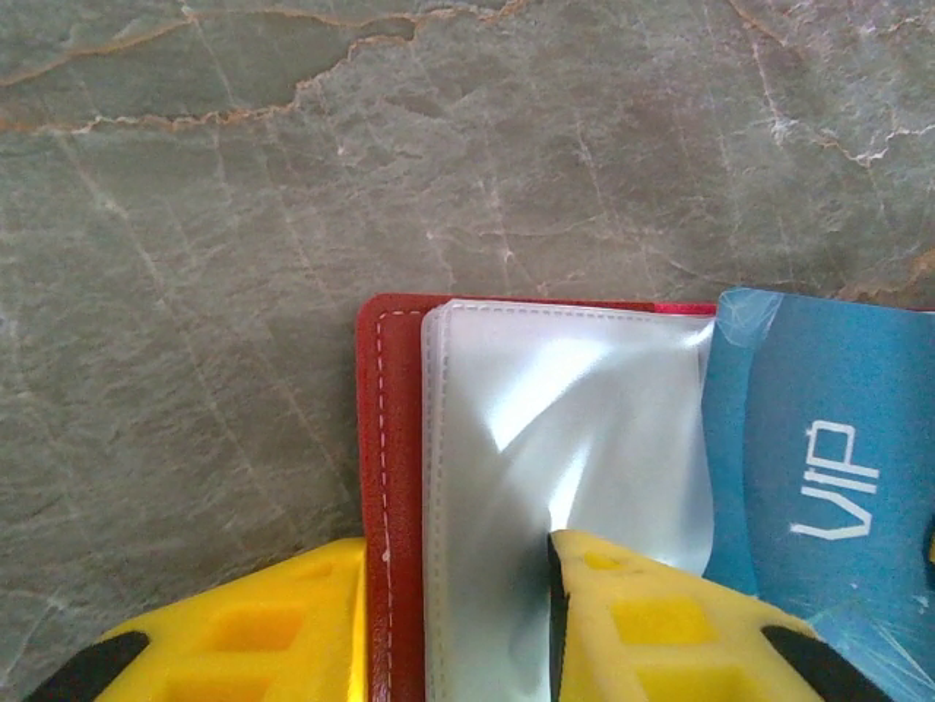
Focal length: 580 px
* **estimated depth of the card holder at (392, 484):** 0.089 m
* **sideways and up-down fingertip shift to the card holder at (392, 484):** 0.012 m left and 0.015 m up
